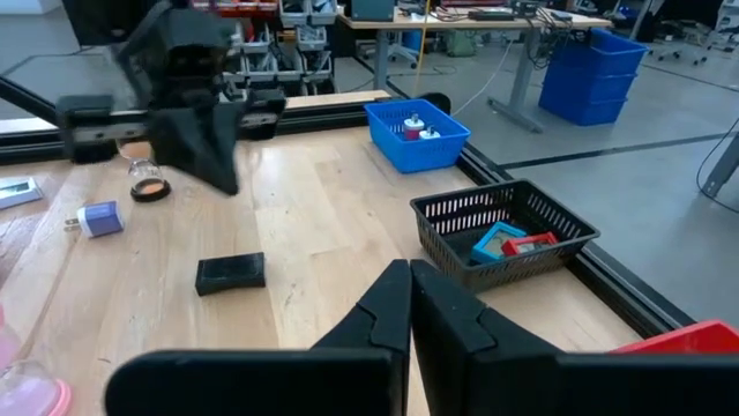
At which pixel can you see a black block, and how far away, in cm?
(231, 274), 34.6 cm

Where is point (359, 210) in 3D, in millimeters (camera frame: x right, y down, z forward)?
(-14, 0, 465)

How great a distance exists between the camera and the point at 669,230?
181.1 cm

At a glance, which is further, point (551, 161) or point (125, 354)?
point (551, 161)

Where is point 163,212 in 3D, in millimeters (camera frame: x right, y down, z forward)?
(-250, 1, 448)

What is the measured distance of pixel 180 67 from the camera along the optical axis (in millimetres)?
301

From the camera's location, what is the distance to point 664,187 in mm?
2135

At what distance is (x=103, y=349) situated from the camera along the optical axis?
0.296 m

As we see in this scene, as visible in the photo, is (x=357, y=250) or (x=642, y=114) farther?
(x=642, y=114)

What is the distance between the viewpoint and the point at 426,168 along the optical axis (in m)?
0.545

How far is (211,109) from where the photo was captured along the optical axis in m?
0.316

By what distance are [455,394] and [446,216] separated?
354mm

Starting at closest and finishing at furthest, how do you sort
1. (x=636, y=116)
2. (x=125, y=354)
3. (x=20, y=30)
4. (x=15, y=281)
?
1. (x=125, y=354)
2. (x=15, y=281)
3. (x=636, y=116)
4. (x=20, y=30)

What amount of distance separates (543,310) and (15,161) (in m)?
0.707

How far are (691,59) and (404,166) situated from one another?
19.611ft

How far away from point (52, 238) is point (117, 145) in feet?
0.628

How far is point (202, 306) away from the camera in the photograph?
334mm

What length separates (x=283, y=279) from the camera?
366mm
